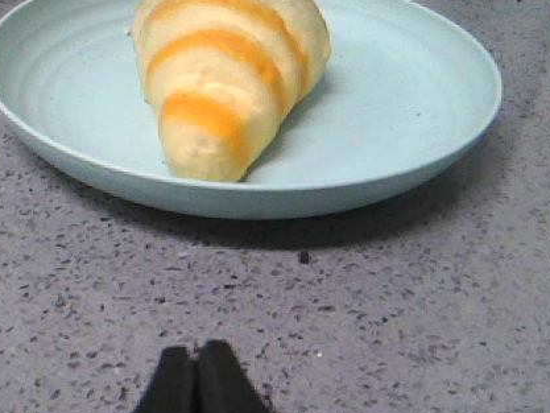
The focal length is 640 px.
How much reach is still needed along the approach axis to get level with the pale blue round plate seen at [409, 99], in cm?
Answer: approx. 18.0 cm
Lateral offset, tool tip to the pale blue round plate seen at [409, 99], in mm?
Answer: right 91 mm
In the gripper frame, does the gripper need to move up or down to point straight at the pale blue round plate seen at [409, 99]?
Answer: up
